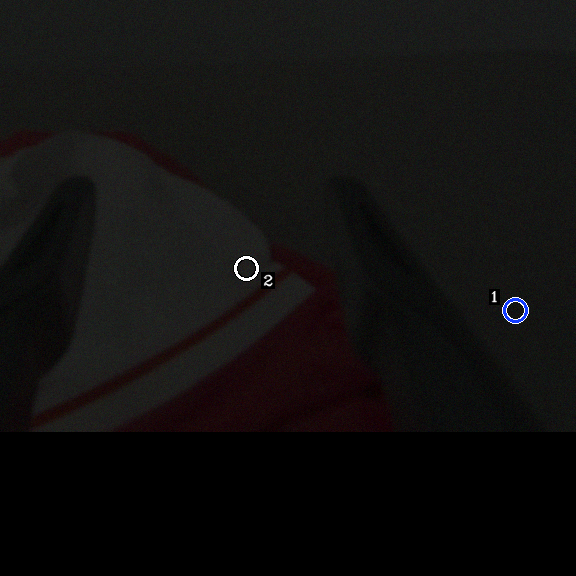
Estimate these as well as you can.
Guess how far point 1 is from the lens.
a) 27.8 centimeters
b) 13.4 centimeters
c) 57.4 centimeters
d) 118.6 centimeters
a) 27.8 centimeters

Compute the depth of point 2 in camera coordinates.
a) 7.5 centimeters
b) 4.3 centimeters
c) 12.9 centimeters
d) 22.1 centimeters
d) 22.1 centimeters

